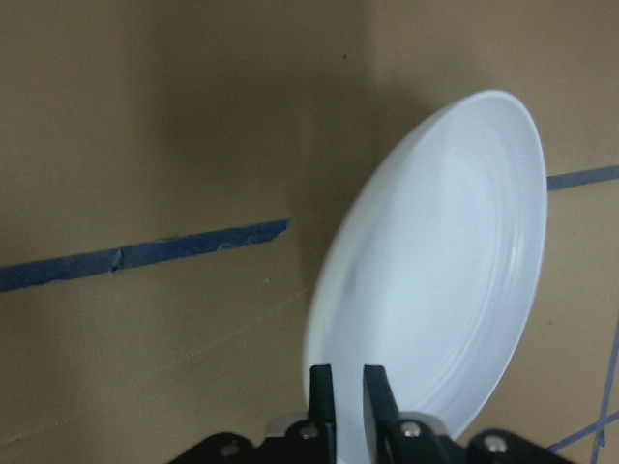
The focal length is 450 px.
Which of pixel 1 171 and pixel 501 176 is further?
pixel 501 176

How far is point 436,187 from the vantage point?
24.3cm

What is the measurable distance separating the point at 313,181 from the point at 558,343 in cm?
25.2

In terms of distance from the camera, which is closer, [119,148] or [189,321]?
[119,148]

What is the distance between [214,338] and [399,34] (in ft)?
0.575

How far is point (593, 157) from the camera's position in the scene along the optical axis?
1.006 feet

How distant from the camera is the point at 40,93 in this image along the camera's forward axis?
0.165 meters

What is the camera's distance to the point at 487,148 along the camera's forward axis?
0.248 meters

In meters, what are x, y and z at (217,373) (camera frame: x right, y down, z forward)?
(-0.048, 0.070, 0.225)

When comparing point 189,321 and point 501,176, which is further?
point 501,176

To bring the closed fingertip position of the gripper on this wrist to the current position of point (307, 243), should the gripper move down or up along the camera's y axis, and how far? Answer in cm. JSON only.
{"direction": "up", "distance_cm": 5.3}

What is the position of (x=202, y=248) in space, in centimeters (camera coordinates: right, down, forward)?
(-5.0, 0.7, 20.6)

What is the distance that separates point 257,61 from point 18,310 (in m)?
0.143

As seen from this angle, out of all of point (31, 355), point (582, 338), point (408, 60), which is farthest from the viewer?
point (582, 338)

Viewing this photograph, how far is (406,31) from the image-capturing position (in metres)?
0.222

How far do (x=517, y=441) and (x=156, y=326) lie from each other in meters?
0.156

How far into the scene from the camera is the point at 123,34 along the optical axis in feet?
0.562

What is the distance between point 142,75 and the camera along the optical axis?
17.8 centimetres

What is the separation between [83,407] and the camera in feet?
0.660

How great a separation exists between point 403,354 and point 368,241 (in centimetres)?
7.8

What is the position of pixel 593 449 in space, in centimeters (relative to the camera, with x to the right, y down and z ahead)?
(26.1, 20.0, 41.3)

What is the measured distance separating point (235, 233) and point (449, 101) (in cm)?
13.5

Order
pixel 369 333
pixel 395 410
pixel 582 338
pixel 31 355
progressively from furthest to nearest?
pixel 582 338 → pixel 369 333 → pixel 31 355 → pixel 395 410

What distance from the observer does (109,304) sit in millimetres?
195

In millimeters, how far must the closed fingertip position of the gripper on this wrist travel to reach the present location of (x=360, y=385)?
96

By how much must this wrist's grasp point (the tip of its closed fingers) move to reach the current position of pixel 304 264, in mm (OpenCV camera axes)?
(-16, -42, 69)

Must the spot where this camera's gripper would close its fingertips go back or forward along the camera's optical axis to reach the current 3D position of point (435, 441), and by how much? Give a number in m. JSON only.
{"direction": "back", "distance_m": 0.051}
